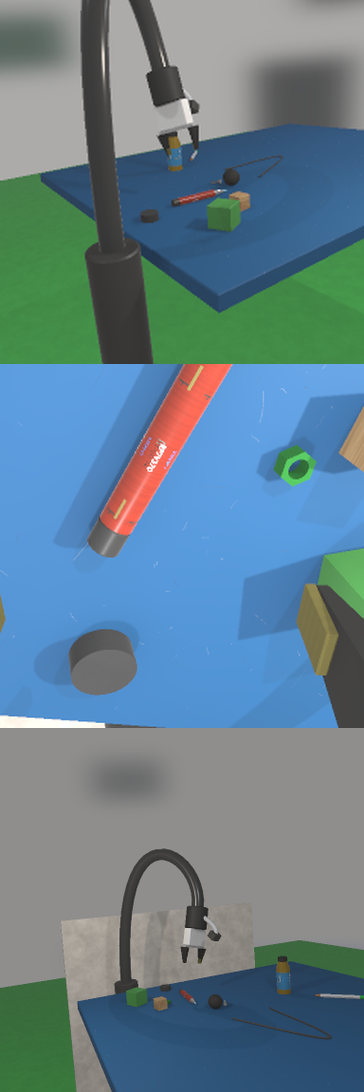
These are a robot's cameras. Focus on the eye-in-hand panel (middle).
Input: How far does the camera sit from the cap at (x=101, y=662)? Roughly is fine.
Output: I'd say 260 mm.
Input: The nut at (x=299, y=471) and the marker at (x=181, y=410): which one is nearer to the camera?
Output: I'd say the marker.
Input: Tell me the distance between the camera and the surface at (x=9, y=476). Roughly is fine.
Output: That's 199 mm.
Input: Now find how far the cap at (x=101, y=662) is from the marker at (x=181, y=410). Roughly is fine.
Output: It's about 145 mm.
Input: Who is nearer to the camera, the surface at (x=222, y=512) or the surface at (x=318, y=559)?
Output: Looks like the surface at (x=222, y=512).
